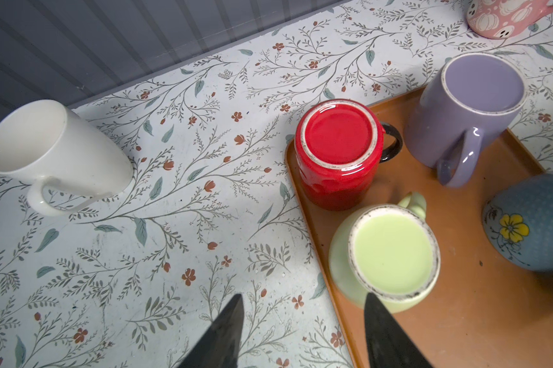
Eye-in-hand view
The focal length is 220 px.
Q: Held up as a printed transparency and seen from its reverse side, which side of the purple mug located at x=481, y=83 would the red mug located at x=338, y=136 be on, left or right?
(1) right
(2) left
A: 1
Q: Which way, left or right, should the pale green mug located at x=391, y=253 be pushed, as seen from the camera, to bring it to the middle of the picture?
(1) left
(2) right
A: 1
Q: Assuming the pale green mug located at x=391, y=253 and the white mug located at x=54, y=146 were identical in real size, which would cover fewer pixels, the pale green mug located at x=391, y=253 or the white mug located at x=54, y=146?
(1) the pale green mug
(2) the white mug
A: 2
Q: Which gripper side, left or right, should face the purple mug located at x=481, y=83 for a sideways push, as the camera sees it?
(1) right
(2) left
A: 1
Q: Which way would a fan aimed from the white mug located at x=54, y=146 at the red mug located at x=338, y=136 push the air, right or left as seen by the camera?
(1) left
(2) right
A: 2
